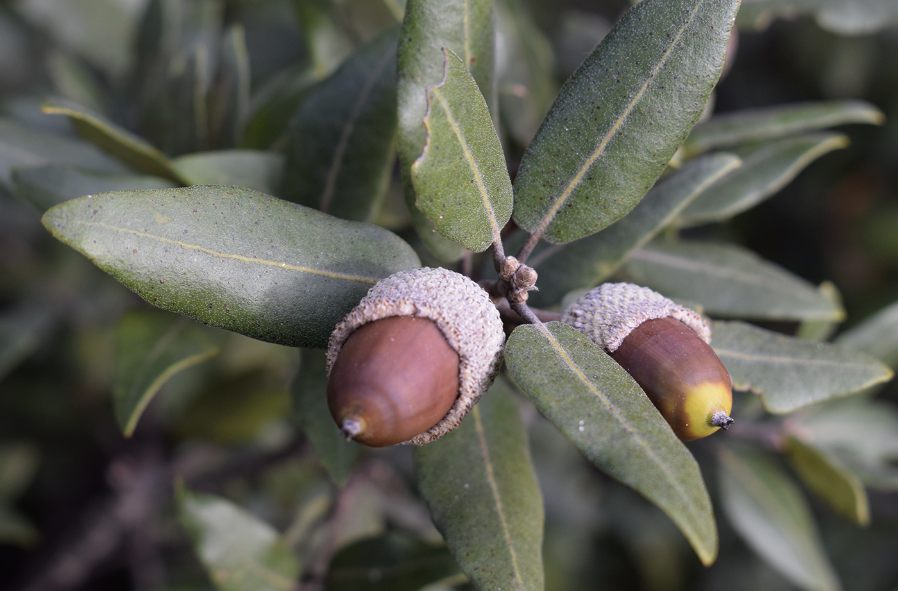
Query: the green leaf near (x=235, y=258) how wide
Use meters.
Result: 0.013
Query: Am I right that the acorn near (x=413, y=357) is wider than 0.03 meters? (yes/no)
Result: No
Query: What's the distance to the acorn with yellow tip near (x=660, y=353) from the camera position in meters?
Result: 0.084
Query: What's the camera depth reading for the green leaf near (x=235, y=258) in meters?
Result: 0.083
